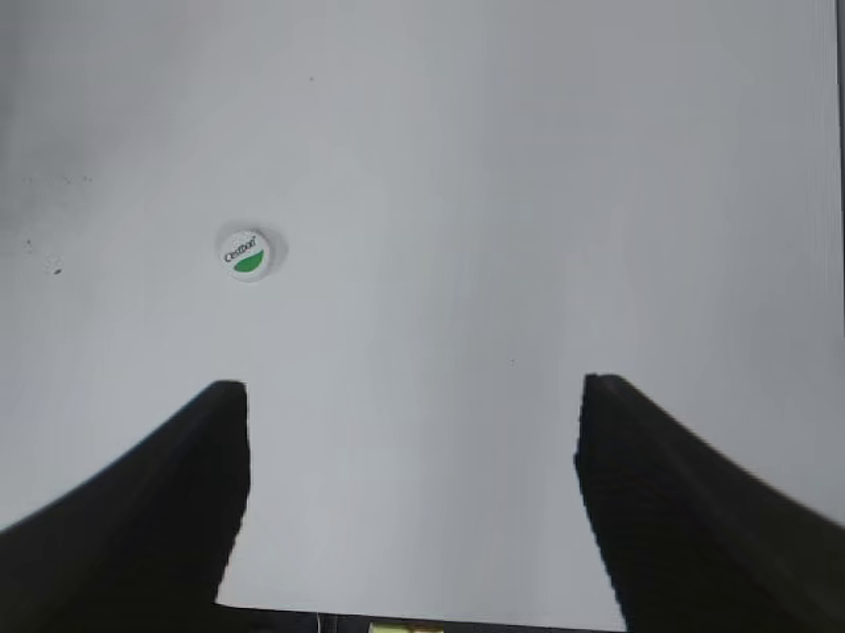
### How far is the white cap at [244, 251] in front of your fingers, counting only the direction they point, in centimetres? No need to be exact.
Roughly 27 centimetres

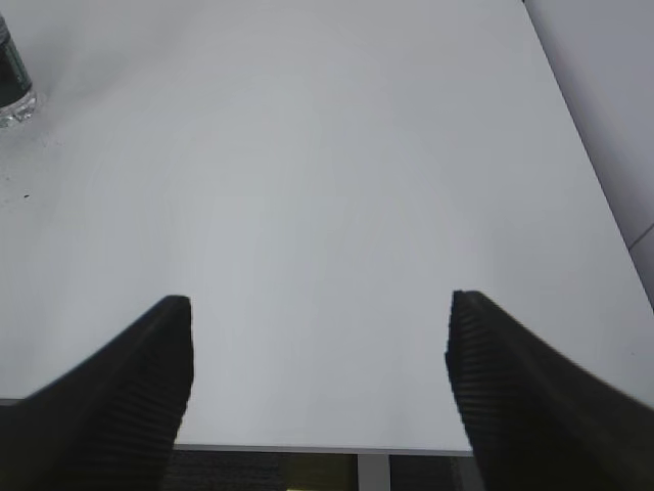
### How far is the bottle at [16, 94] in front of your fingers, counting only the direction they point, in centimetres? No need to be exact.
Roughly 36 centimetres

